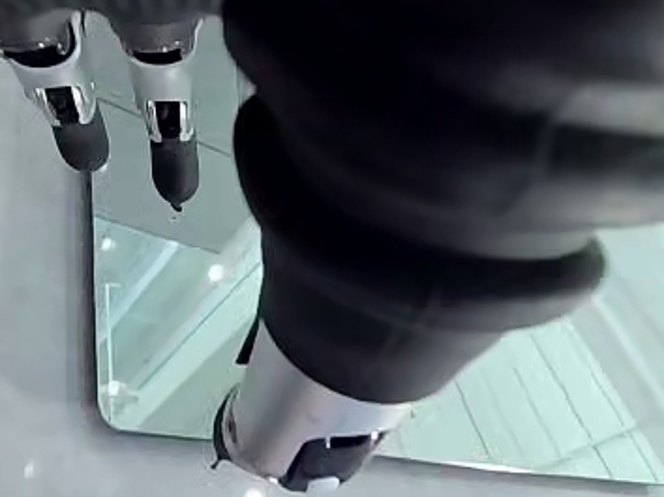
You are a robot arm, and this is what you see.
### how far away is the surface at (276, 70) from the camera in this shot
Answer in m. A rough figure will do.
0.06 m

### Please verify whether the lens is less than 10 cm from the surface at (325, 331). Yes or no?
Yes

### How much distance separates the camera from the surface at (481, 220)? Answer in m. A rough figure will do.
0.06 m

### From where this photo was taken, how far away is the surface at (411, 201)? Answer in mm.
63 mm

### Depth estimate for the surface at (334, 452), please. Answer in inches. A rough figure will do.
5 in

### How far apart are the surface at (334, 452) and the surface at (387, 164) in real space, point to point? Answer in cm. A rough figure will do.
8 cm

